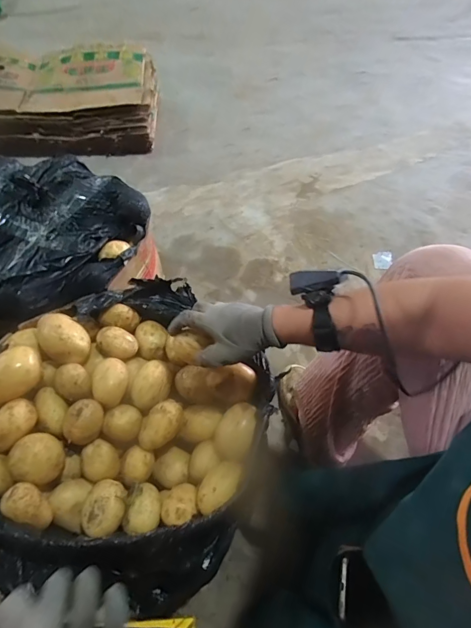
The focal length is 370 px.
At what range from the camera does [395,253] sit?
1184 millimetres

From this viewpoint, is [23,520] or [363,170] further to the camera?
[363,170]

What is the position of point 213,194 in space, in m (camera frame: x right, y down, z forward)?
(-0.075, -0.421, 1.341)

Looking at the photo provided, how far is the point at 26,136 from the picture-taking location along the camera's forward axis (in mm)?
1421

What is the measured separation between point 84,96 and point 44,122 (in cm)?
17.6

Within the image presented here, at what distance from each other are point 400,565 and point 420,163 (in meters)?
1.539

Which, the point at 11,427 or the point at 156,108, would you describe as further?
the point at 156,108

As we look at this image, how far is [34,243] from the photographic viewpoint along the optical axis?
738mm

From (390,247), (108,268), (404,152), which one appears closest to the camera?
(108,268)

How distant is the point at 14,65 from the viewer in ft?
5.036

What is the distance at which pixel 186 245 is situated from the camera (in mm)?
1210

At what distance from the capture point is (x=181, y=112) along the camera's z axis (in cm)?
169.5

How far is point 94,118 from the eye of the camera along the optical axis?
1.409 metres

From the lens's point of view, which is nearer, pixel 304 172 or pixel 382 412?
pixel 382 412

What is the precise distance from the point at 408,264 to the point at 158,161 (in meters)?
1.219

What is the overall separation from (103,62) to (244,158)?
26.72 inches

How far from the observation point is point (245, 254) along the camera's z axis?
1.156m

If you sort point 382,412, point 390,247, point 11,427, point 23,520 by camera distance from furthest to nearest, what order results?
1. point 390,247
2. point 382,412
3. point 11,427
4. point 23,520

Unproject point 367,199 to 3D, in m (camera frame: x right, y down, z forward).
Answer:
(0.475, -0.405, 1.328)

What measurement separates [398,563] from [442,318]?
23.8 cm

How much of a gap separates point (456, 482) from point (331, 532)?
48.0 cm

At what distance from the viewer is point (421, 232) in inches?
49.96

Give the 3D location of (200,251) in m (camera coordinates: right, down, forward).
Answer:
(-0.109, -0.197, 1.193)
